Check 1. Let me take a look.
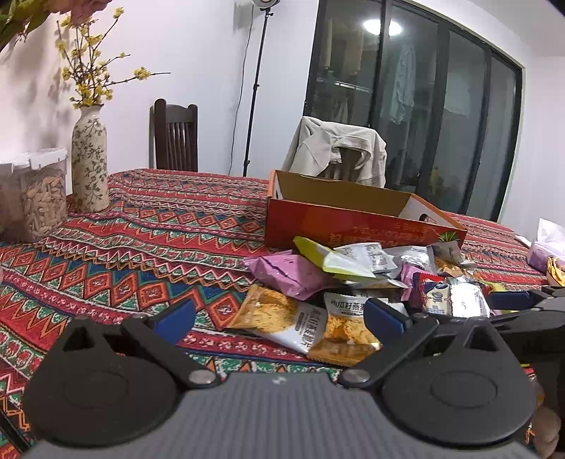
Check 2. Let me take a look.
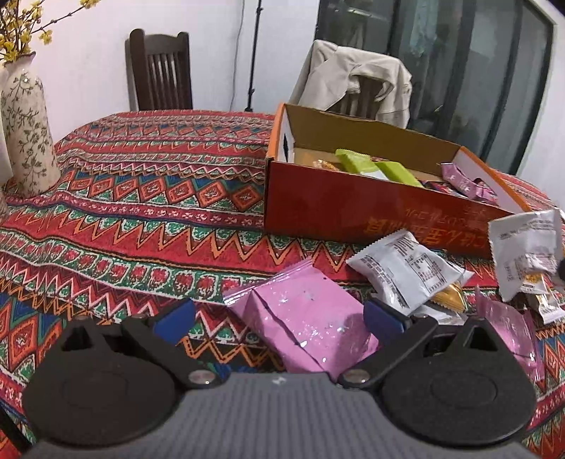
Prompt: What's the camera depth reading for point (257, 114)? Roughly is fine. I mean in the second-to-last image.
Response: Point (257, 114) has a depth from the camera of 176 centimeters.

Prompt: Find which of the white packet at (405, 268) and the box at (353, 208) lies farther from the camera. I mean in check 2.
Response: Depth comparison of the white packet at (405, 268) and the box at (353, 208): the farther is the box.

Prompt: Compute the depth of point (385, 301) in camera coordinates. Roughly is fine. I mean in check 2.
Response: The estimated depth of point (385, 301) from the camera is 16 centimeters.

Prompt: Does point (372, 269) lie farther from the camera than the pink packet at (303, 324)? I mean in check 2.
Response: Yes

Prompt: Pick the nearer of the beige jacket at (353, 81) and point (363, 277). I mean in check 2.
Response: The nearer to the camera, of the beige jacket at (353, 81) and point (363, 277), is point (363, 277).

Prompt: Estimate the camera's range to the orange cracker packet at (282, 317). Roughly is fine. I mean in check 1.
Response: The depth of the orange cracker packet at (282, 317) is 22 centimeters.

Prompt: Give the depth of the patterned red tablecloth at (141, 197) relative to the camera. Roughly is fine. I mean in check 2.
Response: The distance from the camera to the patterned red tablecloth at (141, 197) is 26 centimeters.

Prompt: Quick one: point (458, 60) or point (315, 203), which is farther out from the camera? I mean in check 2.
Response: Out of point (315, 203) and point (458, 60), the one further from the camera is point (458, 60).

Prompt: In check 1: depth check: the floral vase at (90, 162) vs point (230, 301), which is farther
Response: From the camera's viewpoint, the farther of the floral vase at (90, 162) and point (230, 301) is the floral vase at (90, 162).

